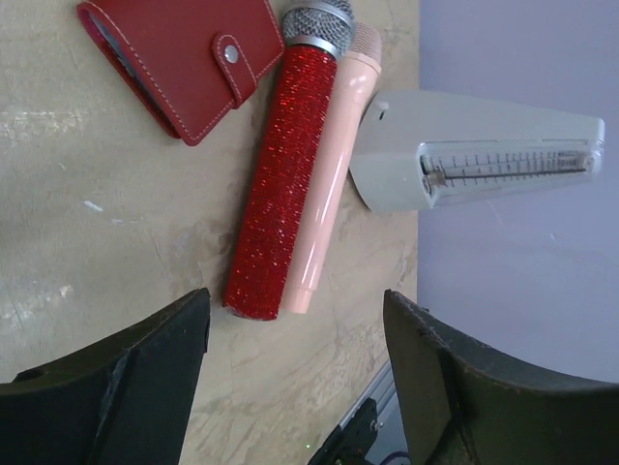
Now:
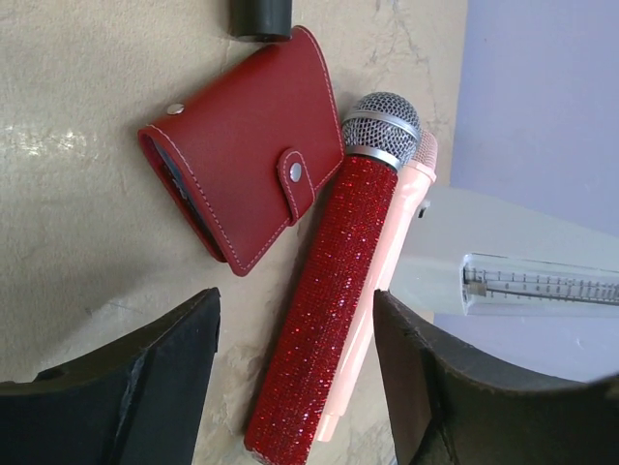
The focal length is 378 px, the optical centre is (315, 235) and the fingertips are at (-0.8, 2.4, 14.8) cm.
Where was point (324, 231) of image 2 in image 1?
[274, 119]
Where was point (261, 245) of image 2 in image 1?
[208, 120]
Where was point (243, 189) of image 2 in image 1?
[181, 65]
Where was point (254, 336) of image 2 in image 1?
[220, 214]
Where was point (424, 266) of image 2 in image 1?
[384, 161]
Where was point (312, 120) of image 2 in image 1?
[244, 8]
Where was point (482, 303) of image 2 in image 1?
[445, 195]
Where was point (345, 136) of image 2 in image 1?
[285, 29]
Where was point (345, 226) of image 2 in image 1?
[293, 113]
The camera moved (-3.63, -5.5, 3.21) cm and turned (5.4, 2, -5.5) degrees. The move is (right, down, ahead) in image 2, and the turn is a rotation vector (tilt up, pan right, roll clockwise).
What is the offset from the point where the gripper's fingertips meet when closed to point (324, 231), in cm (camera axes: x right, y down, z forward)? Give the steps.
Match in image 1: (274, 119)
Lens distortion: small
Corrected for the turn = (274, 119) rotated by (-5.4, -2, 5.5) degrees = (271, 153)
Disparity in y = 153 - 231 = -78 px
Pixels from centre = 153 - 235 = -82 px
Depth = (focal length * move down - pixels from centre * move ahead) / disparity = (378 * (-5.5) - (-82) * 3.21) / (-78) = (-2079 - (-263.22)) / (-78) = -1815.78 / (-78) = 23.3 cm
Right of the camera = (x - centre x) * depth / focal length = (324 - 315) * 23.3 / 378 = 0.6 cm
Down from the camera = (y - centre y) * depth / focal length = (231 - 235) * 23.3 / 378 = -0.2 cm
From the fingertips = (right, down, depth) - fingertips = (0.6, -0.2, 23.3) - (-0.8, 2.4, 14.8) = (1.4, -2.6, 8.5) cm
If I closed now, would that point be between the fingertips? no
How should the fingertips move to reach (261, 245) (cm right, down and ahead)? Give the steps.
Match in image 1: (208, 120)
Lens distortion: small
Corrected for the turn = (208, 120) rotated by (-5.4, -2, 5.5) degrees = (206, 147)
Disparity in y = 147 - 245 = -98 px
Pixels from centre = 147 - 235 = -88 px
Depth = (focal length * move down - pixels from centre * move ahead) / disparity = (378 * (-5.5) - (-88) * 3.21) / (-98) = (-2079 - (-282.48)) / (-98) = -1796.52 / (-98) = 18.3 cm
Right of the camera = (x - centre x) * depth / focal length = (261 - 315) * 18.3 / 378 = -2.6 cm
Down from the camera = (y - centre y) * depth / focal length = (245 - 235) * 18.3 / 378 = 0.5 cm
From the fingertips = (right, down, depth) - fingertips = (-2.6, 0.5, 18.3) - (-0.8, 2.4, 14.8) = (-1.8, -1.9, 3.5) cm
If I closed now, would that point be between the fingertips? no
